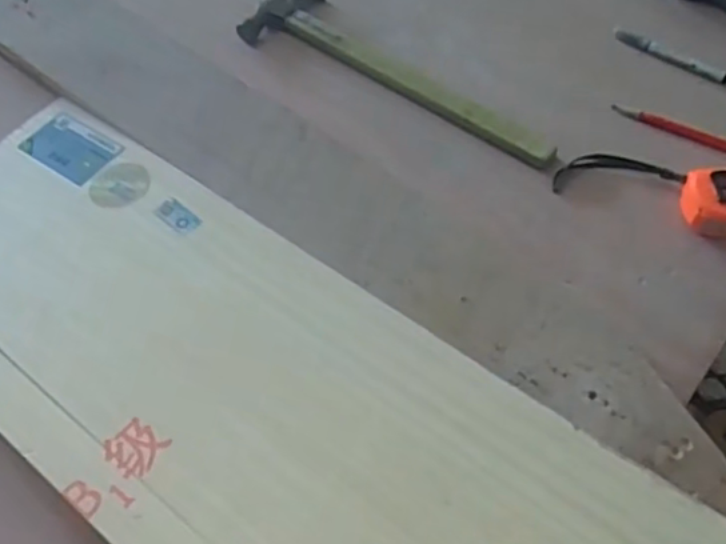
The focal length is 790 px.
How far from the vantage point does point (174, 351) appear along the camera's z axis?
2.087 ft

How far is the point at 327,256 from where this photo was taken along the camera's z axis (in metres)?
0.697

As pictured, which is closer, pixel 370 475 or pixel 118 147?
pixel 370 475

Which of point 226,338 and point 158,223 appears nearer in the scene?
point 226,338

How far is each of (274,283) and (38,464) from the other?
226mm

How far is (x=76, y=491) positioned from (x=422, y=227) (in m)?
0.357

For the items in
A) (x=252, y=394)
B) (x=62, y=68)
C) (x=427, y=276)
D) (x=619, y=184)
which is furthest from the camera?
(x=62, y=68)

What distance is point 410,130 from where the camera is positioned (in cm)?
77.1

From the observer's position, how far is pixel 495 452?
0.553m

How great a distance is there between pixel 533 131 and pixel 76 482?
52.1cm

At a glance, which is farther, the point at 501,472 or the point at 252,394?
the point at 252,394

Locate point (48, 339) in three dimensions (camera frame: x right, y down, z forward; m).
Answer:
(-0.261, 0.056, 0.656)

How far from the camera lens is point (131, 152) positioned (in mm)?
778

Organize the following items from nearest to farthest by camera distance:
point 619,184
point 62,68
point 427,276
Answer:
point 427,276 < point 619,184 < point 62,68

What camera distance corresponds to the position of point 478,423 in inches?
22.34

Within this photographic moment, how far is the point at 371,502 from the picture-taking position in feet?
1.791

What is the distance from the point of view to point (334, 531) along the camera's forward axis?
53.6 cm

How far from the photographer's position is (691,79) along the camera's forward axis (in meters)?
0.821

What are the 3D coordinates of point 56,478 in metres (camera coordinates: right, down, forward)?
(-0.223, 0.150, 0.576)

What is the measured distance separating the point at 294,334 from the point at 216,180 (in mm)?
200

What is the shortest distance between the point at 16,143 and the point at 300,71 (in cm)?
29.7

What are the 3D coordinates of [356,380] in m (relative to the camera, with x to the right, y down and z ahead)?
(-0.005, 0.083, 0.601)

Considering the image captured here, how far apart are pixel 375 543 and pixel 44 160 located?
504 mm
